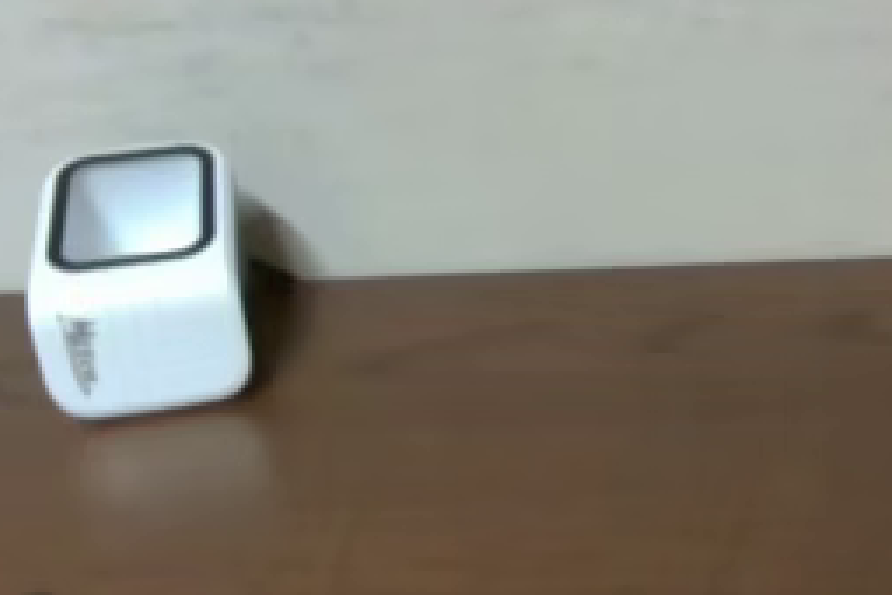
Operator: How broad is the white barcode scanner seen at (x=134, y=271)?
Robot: 87 mm
